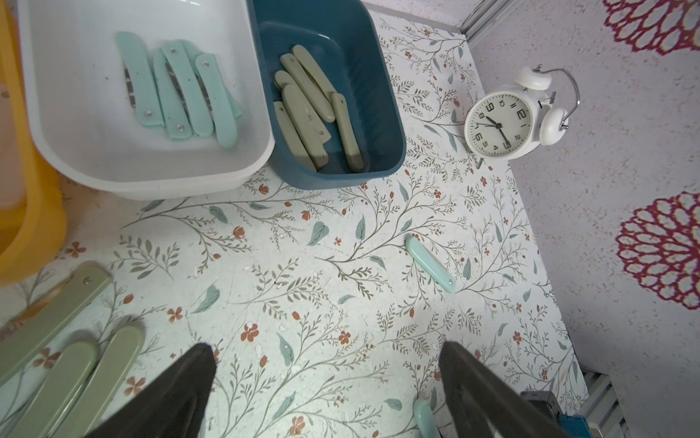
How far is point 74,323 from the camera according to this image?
19.2 centimetres

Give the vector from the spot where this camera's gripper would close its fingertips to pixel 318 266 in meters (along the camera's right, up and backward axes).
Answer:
(-0.017, -0.001, -0.183)

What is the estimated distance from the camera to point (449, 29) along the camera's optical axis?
516 millimetres

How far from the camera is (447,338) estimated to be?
1.066 feet

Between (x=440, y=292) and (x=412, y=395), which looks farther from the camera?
(x=440, y=292)

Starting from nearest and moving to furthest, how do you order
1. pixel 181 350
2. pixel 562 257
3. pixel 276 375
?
1. pixel 181 350
2. pixel 276 375
3. pixel 562 257

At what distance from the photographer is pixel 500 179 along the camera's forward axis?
1.492 ft

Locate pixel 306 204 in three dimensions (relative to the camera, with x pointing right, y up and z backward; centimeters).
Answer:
(-3.1, 1.5, -28.9)

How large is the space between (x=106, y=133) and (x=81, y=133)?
0.053 feet

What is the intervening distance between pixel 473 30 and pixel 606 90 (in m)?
0.278

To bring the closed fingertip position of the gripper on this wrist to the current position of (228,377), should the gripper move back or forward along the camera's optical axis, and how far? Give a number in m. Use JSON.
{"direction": "forward", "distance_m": 0.127}

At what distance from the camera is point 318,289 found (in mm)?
272

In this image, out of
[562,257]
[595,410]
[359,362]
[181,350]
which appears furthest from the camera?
[562,257]

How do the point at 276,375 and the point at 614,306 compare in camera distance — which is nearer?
the point at 276,375

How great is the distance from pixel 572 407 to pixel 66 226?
695 mm

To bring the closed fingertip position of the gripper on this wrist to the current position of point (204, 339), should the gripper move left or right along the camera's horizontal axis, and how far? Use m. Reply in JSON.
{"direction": "left", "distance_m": 0.116}

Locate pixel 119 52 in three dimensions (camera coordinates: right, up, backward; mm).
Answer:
(-208, 152, -239)

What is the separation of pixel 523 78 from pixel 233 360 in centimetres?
50.1

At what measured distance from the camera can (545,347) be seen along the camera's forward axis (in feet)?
1.320

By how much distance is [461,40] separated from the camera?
517 millimetres

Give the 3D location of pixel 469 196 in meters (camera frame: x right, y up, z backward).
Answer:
(0.228, 0.032, -0.411)

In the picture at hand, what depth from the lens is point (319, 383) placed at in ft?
0.822

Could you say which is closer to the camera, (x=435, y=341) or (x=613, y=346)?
(x=435, y=341)

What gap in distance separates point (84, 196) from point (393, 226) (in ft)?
1.050

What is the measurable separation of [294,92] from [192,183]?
6.40 inches

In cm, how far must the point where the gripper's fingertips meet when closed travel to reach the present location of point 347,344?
19.4

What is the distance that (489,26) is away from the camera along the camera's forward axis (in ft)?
1.773
